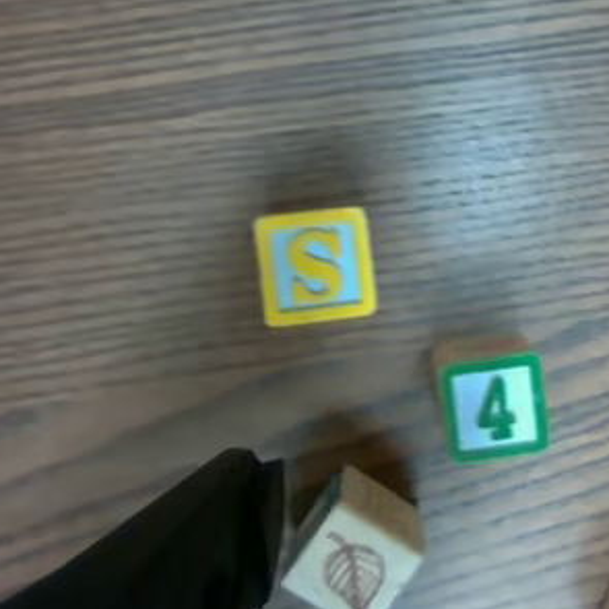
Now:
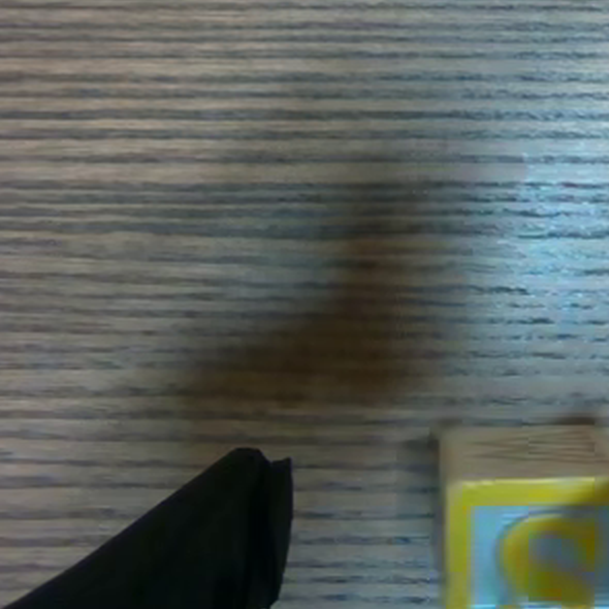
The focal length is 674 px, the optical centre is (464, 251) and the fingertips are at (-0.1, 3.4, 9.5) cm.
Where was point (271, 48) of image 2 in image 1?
[125, 4]
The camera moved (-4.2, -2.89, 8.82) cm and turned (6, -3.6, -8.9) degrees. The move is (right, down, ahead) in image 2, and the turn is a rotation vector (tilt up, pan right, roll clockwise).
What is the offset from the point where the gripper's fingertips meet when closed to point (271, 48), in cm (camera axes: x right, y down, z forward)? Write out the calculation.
Same point in image 1: (125, 4)
Lens distortion: too large to triangulate
Depth ≈ 12.6 cm
Right of the camera = (x - centre x) * depth / focal length = (271 - 464) * 12.6 / 674 = -3.6 cm
Down from the camera = (y - centre y) * depth / focal length = (48 - 251) * 12.6 / 674 = -3.8 cm
From the fingertips = (right, down, depth) - fingertips = (-3.6, -3.8, 12.6) - (-0.1, 3.4, 9.5) = (-3.5, -7.2, 3.1) cm
Between the fingers? no
